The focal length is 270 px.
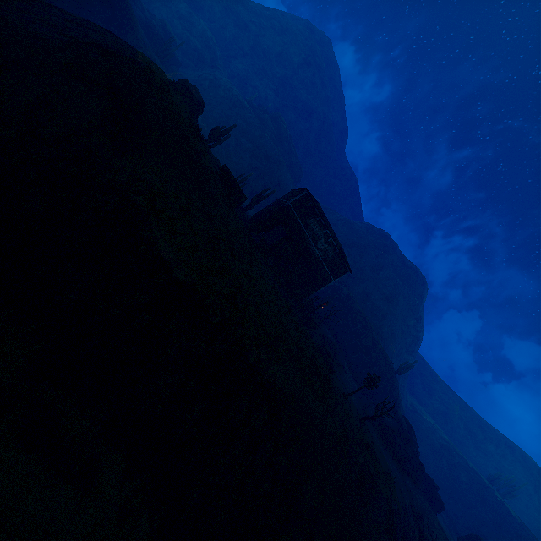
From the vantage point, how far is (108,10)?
31.6 meters

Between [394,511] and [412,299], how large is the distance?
52404 mm

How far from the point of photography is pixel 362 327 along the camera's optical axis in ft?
143

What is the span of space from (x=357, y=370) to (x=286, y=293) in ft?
66.6

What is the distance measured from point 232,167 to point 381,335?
138ft

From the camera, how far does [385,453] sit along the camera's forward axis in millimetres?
27094

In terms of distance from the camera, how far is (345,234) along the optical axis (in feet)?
220

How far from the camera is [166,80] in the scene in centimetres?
1727

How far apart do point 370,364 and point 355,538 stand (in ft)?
90.0

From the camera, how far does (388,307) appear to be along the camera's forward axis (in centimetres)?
5534

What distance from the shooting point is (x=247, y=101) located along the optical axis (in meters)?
66.9

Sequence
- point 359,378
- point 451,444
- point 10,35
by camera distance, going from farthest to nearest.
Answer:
point 451,444
point 359,378
point 10,35

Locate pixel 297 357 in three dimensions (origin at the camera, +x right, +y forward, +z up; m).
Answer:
(1.74, 17.70, -5.73)

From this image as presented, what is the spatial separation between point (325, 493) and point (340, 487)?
4.44ft

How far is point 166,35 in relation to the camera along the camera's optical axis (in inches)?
2029

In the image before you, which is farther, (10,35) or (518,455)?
(518,455)

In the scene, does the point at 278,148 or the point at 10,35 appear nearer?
the point at 10,35

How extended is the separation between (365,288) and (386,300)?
5.10 meters

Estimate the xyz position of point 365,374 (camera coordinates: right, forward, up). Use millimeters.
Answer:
(14062, 40000, -15438)

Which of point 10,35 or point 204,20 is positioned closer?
point 10,35

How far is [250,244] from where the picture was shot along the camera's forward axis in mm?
22016

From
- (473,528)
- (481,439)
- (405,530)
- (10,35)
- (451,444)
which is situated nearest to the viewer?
(10,35)

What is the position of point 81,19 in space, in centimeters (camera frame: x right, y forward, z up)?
(-1162, 1664, 1547)
